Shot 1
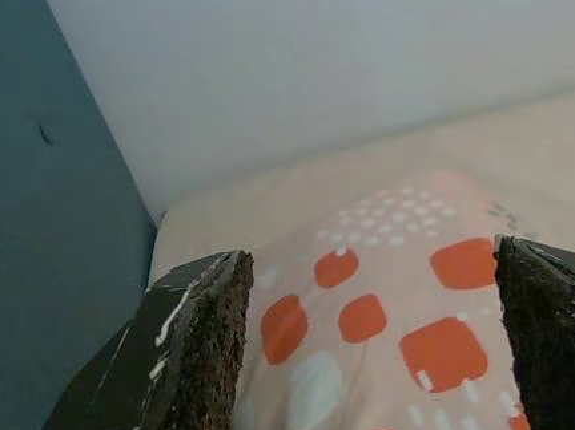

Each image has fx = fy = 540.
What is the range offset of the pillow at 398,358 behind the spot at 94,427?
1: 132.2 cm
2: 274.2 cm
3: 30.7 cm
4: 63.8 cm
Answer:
3: 30.7 cm
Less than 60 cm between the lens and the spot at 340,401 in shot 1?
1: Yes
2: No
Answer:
1: Yes
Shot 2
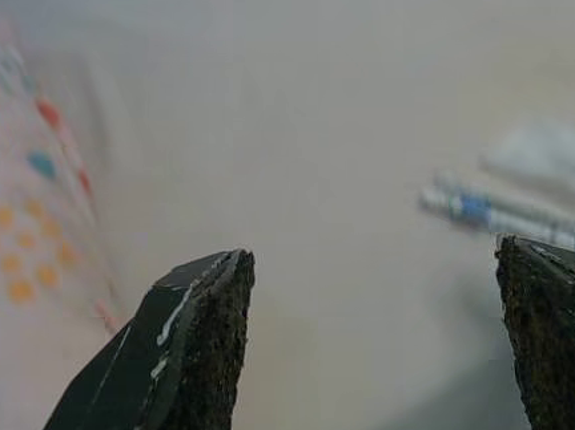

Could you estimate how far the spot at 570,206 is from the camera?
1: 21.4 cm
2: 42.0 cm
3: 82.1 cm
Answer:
2: 42.0 cm
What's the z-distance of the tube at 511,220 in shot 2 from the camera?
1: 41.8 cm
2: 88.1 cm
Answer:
1: 41.8 cm
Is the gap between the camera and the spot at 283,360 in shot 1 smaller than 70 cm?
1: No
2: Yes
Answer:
2: Yes
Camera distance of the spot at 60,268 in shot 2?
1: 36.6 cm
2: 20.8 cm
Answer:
1: 36.6 cm
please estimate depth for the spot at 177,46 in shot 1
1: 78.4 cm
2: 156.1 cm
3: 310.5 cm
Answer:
1: 78.4 cm
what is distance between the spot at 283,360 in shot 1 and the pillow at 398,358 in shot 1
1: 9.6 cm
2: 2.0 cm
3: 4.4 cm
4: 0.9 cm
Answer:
1: 9.6 cm
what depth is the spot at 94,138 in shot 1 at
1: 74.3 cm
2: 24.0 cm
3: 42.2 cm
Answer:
1: 74.3 cm
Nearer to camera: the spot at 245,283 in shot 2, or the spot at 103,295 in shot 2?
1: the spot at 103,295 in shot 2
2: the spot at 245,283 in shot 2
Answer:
2: the spot at 245,283 in shot 2
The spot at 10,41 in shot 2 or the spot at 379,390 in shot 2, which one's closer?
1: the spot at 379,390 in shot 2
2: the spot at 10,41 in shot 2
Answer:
1: the spot at 379,390 in shot 2
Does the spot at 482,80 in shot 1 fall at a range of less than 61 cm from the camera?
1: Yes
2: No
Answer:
2: No
